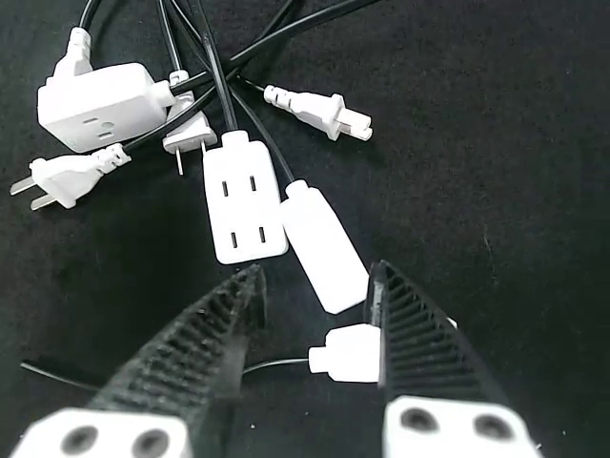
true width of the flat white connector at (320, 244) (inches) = 0.8
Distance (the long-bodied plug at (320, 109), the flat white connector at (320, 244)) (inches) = 2.4
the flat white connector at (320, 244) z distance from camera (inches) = 6.5
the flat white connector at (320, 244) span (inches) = 2.2
